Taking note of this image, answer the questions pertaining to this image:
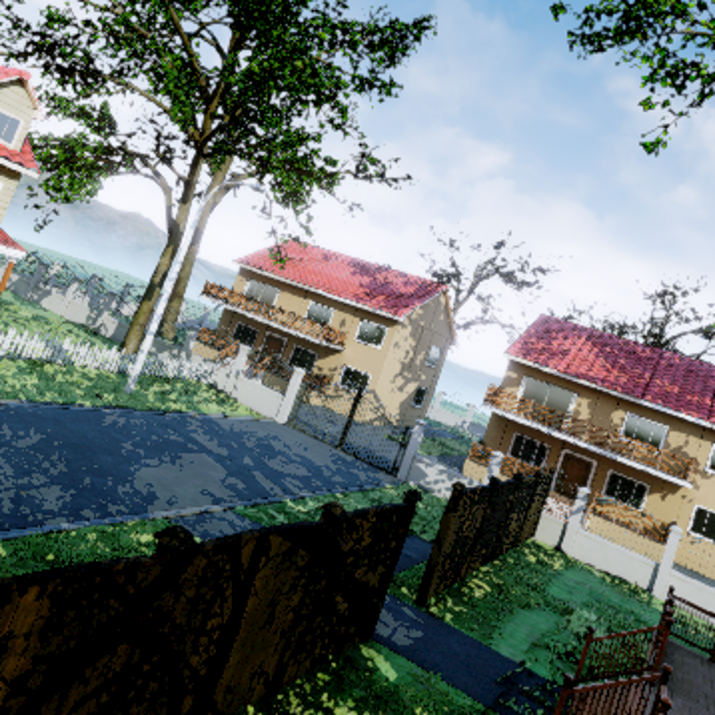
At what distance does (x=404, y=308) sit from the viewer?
39137mm

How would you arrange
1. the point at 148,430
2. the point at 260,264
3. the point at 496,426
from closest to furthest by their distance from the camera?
the point at 148,430 < the point at 496,426 < the point at 260,264

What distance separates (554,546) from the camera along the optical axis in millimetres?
24189

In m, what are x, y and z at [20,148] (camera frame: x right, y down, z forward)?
(-12.58, -7.89, 23.40)

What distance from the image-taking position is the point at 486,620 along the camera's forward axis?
47.6ft

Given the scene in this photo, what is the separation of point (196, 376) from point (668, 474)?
74.4 ft

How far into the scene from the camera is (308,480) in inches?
850

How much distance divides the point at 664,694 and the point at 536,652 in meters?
4.89

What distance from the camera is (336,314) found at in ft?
134

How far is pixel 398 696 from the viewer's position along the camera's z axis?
406 inches

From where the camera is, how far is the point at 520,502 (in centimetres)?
2045

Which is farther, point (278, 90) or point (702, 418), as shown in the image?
point (702, 418)

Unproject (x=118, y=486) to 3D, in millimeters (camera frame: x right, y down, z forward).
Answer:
(-5327, 2777, 15066)

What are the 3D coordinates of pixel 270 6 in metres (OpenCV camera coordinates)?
(-3.65, -14.82, 25.26)

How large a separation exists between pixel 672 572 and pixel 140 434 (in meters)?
17.9

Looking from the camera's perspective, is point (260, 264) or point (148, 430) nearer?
point (148, 430)

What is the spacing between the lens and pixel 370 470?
87.4 feet

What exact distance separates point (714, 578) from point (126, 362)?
27.8 metres

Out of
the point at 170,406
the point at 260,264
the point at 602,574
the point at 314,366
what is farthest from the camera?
the point at 260,264

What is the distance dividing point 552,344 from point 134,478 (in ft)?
86.4

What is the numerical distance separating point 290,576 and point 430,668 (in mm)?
4371

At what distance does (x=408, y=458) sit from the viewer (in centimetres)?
2690

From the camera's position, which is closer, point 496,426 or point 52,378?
point 52,378
